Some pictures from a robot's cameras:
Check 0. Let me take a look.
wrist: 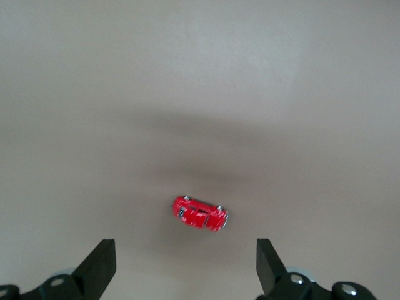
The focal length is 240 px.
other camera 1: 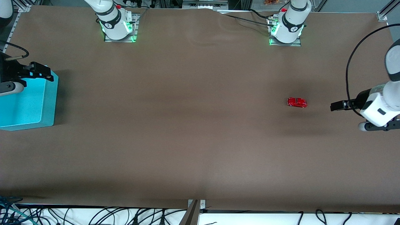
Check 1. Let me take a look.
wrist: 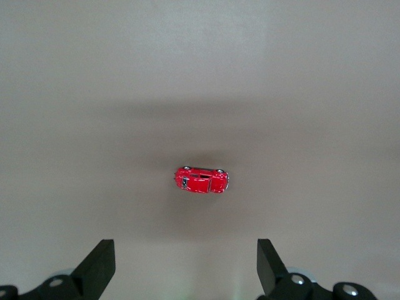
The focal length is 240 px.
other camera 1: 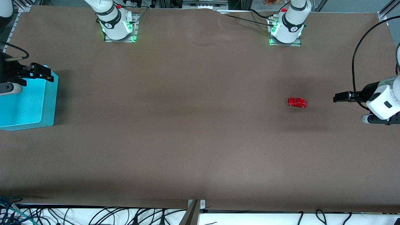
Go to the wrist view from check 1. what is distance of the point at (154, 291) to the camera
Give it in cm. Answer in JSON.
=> {"estimate_cm": 53.9}
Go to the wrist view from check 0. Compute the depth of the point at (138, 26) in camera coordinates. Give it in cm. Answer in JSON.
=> {"estimate_cm": 34.2}
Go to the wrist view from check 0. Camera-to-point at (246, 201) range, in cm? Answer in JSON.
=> {"estimate_cm": 41.2}
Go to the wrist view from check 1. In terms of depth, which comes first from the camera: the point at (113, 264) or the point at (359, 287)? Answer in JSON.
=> {"estimate": "point at (359, 287)"}
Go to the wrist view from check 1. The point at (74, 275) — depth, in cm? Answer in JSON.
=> {"estimate_cm": 11.4}
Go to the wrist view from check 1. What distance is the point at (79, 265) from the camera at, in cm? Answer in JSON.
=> {"estimate_cm": 12.1}
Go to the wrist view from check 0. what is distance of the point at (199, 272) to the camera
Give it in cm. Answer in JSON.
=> {"estimate_cm": 45.6}
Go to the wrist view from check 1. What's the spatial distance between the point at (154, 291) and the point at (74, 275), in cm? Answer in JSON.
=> {"estimate_cm": 49.6}
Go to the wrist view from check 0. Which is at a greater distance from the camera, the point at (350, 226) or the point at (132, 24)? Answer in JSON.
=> {"estimate": "point at (350, 226)"}
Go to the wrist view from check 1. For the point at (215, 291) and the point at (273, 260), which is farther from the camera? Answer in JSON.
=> {"estimate": "point at (215, 291)"}
